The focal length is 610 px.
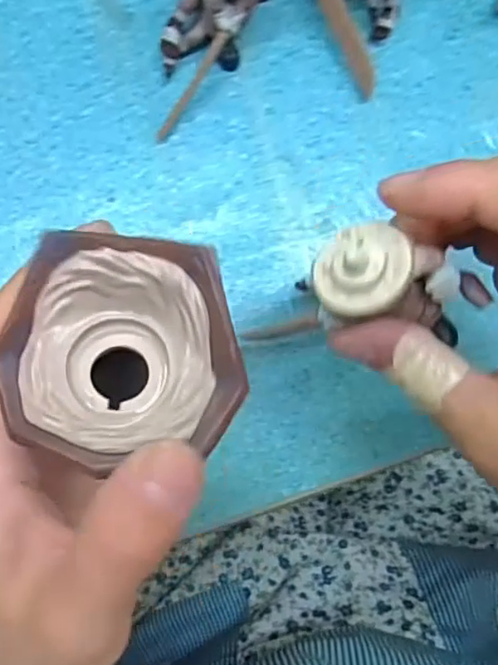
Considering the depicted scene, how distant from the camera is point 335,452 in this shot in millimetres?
265

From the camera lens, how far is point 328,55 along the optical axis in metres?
0.275

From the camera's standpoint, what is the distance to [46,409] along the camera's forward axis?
151mm

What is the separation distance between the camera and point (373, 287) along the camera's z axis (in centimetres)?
17.4

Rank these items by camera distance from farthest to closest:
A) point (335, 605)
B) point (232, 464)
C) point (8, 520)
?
point (335, 605) → point (232, 464) → point (8, 520)

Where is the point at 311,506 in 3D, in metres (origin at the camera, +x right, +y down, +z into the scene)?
(0.046, 0.129, 0.445)

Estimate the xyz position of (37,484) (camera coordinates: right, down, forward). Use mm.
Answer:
(-57, 41, 158)

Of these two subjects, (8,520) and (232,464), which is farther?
(232,464)

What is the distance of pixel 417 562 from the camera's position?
390mm

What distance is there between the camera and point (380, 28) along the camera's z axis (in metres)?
0.273

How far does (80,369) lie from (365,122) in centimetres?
17.9

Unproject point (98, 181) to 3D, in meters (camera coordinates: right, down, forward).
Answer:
(-0.064, -0.063, 0.259)

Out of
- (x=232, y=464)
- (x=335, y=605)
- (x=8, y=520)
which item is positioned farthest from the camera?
(x=335, y=605)

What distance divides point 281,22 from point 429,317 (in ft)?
0.498

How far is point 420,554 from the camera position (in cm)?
39.7

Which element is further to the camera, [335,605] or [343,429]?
[335,605]

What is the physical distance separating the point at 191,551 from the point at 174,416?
281 millimetres

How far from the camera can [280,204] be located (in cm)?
26.9

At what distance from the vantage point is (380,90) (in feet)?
0.914

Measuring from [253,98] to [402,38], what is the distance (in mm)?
69

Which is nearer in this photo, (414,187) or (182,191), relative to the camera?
(414,187)

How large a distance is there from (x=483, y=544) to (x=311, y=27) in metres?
0.333

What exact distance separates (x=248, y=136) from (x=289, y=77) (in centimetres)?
3.0
